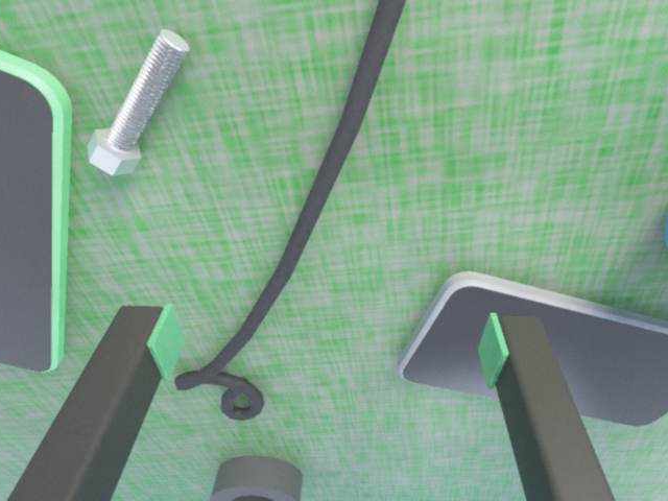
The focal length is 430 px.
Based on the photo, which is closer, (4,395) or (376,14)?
(376,14)

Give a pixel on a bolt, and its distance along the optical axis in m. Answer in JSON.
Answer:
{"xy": [138, 108], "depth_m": 0.126}

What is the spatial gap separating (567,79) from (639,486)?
306mm

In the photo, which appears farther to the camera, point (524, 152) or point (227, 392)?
point (227, 392)

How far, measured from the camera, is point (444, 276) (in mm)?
172

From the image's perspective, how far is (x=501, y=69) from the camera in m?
0.121

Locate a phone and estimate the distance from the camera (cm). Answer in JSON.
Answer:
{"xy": [586, 342], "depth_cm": 18.1}

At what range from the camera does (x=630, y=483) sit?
282mm

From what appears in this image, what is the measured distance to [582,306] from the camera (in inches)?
6.69

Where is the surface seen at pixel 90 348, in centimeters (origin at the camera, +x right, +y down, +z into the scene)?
(-11.7, 4.7, 21.5)

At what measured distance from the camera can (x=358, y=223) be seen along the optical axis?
0.158 m

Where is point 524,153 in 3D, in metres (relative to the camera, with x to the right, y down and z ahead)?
(0.063, -0.032, 0.136)

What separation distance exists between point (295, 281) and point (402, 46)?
0.323 ft

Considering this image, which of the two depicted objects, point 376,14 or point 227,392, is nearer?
point 376,14

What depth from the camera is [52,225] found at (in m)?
0.157

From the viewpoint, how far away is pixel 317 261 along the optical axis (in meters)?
0.171

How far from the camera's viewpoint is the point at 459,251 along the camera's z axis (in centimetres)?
16.3

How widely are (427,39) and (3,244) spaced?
0.164 meters

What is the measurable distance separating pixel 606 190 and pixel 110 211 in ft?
0.584
